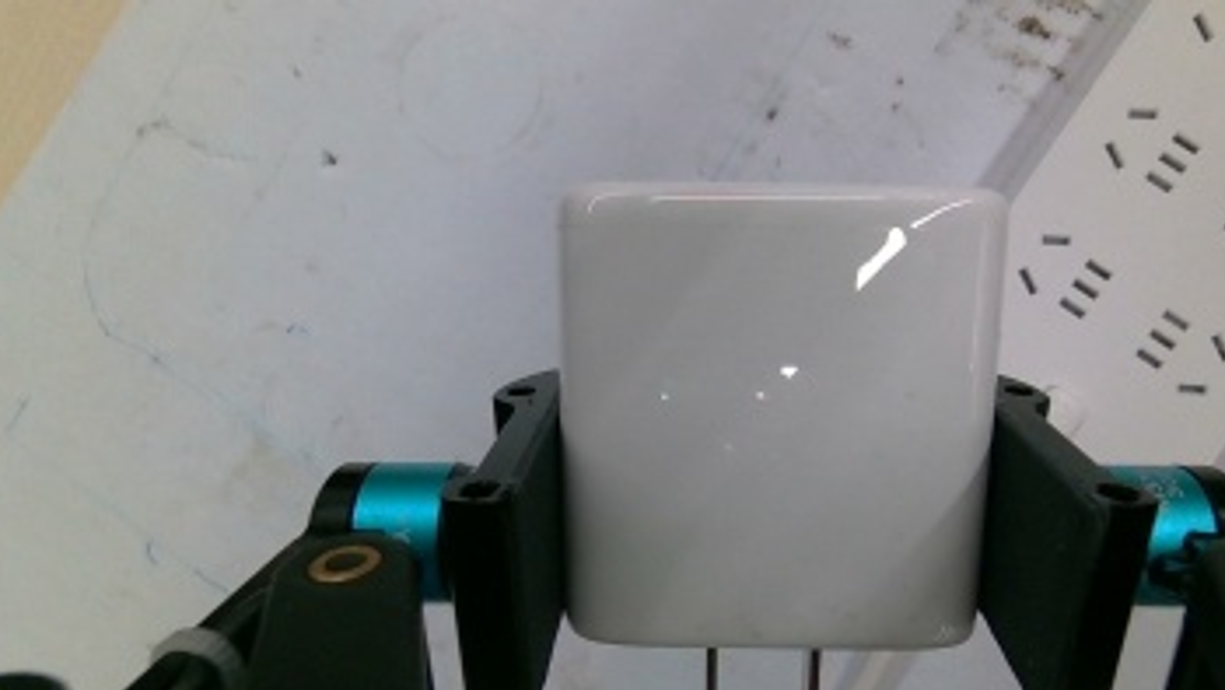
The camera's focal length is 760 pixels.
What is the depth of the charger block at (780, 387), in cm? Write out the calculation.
Real size ≈ 5.5 cm
Edges: (776, 647), (784, 188)
Size in the image = sqrt((784 - 776)^2 + (647 - 188)^2) = 459 px
Distance = focal length * real size / size in the image = 760 * 5.5 / 459 = 9.1 cm
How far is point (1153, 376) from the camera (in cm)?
20.9
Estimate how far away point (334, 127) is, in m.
0.257
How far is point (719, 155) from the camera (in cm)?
24.7
